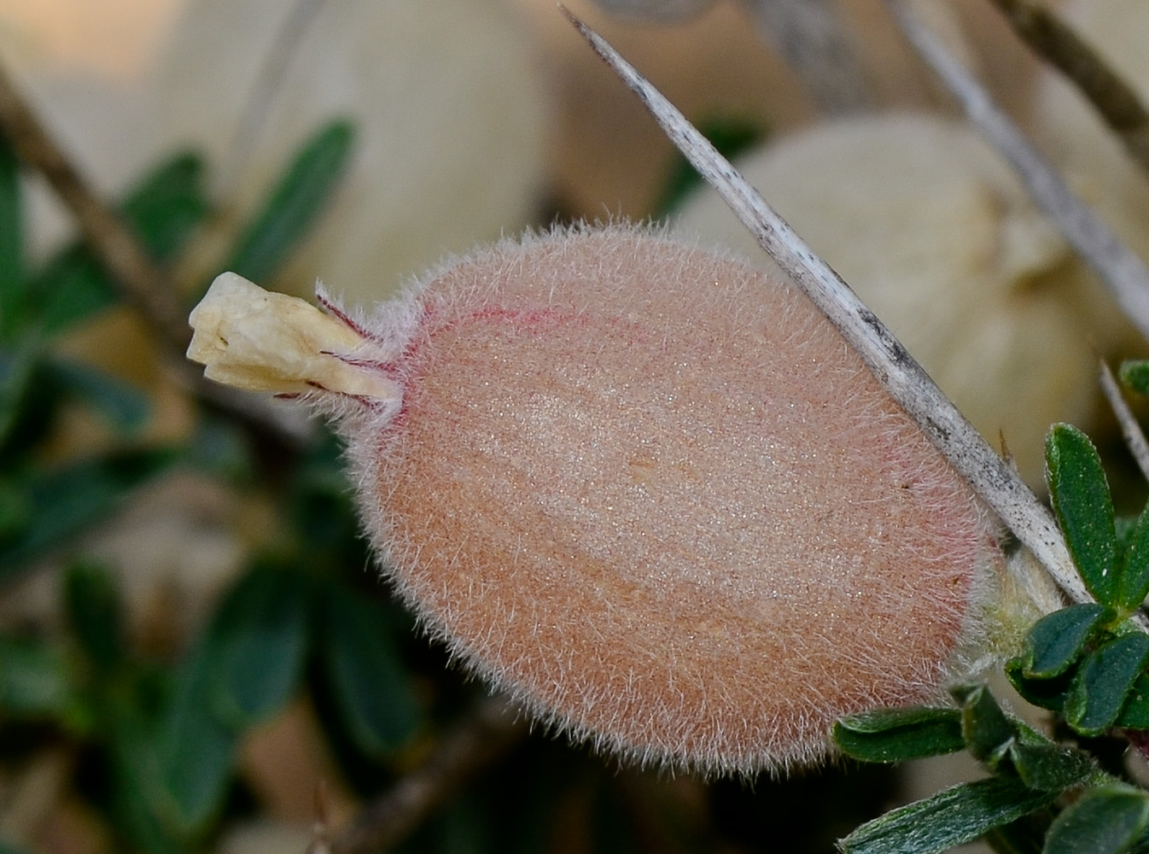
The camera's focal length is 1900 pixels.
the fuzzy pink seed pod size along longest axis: 2 centimeters
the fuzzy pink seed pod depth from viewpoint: 5 centimeters
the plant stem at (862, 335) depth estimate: 5 centimeters
